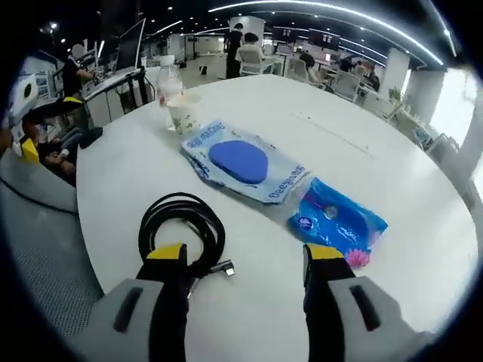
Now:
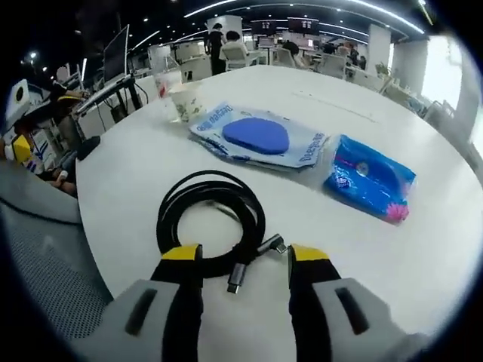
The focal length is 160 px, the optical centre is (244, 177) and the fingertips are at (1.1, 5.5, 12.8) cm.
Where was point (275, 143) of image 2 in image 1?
[253, 173]
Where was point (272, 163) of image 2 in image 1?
[243, 194]
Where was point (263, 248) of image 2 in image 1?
[216, 268]
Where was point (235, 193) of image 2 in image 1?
[204, 217]
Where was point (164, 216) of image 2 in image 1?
[146, 226]
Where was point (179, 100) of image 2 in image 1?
[175, 114]
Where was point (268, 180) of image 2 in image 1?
[238, 208]
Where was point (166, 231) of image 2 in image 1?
[146, 238]
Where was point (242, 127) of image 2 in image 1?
[228, 150]
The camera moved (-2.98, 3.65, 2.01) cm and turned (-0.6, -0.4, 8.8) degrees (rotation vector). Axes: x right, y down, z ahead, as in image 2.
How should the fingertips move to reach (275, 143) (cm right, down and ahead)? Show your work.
Match in image 1: (253, 173)
Lens distortion: small
Without the rotation = (253, 173) rotated by (0.6, 0.4, -8.8) degrees = (253, 170)
Shift in y = 170 - 143 = 27 px
Pixels from centre = 170 - 177 = -7 px
Depth = (focal length × move down - pixels from centre × move ahead) / shift = (160 × 3.65 - (-7) × 2.01) / 27 = (584 - (-14.07)) / 27 = 598.07 / 27 = 22.2 cm
Right of the camera ≈ 4.5 cm
Down from the camera ≈ -4.8 cm
From the fingertips = (right, down, depth) - fingertips = (4.5, -4.8, 22.2) - (1.1, 5.5, 12.8) = (3.4, -10.3, 9.4) cm
Between the fingers? no
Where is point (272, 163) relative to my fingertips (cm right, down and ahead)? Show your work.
Match in image 1: (243, 194)
Lens distortion: small
Without the rotation = (243, 194) rotated by (0.6, 0.4, -8.8) degrees = (247, 192)
Shift in y = 192 - 163 = 29 px
Pixels from centre = 192 - 177 = 15 px
Depth = (focal length × move down - pixels from centre × move ahead) / shift = (160 × 3.65 - 15 × 2.01) / 29 = (584 - 30.15) / 29 = 553.85 / 29 = 19.1 cm
Right of the camera = (x - centre x) × depth / focal length = (272 - 244) × 19.1 / 160 = 3.3 cm
Down from the camera = (y - centre y) × depth / focal length = (163 - 177) × 19.1 / 160 = -1.7 cm
From the fingertips = (right, down, depth) - fingertips = (3.3, -1.7, 19.1) - (1.1, 5.5, 12.8) = (2.2, -7.2, 6.3) cm
Between the fingers? no
